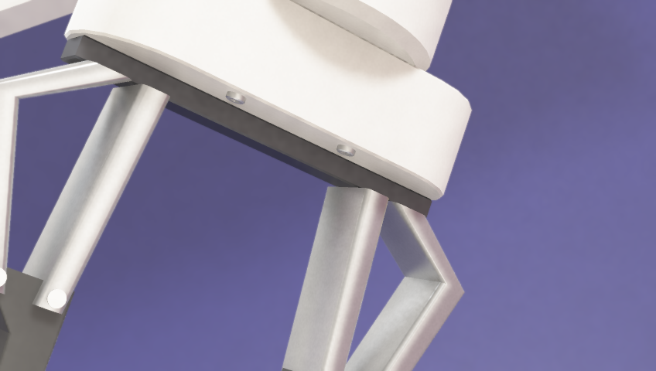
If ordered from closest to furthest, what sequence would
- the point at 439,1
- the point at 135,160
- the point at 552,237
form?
the point at 135,160 → the point at 439,1 → the point at 552,237

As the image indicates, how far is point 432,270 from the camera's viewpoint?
13.20 inches

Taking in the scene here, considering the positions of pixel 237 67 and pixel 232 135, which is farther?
pixel 232 135

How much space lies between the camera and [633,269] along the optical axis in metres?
1.472

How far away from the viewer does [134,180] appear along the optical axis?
5.027 ft

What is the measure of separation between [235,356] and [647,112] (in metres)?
0.628

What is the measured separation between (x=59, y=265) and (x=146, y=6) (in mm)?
64

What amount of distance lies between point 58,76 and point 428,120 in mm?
97

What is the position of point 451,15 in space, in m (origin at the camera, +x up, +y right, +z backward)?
(0.235, 0.170, -1.652)

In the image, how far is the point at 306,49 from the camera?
0.297 meters

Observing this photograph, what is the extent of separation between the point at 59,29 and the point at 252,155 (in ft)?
1.097

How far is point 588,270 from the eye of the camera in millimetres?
1472

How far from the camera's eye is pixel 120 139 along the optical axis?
0.937 ft

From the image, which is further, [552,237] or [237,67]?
[552,237]

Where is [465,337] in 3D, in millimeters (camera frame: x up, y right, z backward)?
(-181, 164, -1432)

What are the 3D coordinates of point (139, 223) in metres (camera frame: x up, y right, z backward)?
(-0.048, -0.236, -1.503)

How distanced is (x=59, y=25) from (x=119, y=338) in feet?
1.544

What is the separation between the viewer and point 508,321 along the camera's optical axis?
1.441 metres

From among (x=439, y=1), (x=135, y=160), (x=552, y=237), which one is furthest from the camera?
(x=552, y=237)

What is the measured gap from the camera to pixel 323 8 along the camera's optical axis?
0.294 meters

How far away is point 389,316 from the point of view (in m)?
0.343

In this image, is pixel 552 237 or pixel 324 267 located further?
pixel 552 237

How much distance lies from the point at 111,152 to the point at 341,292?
0.241 feet
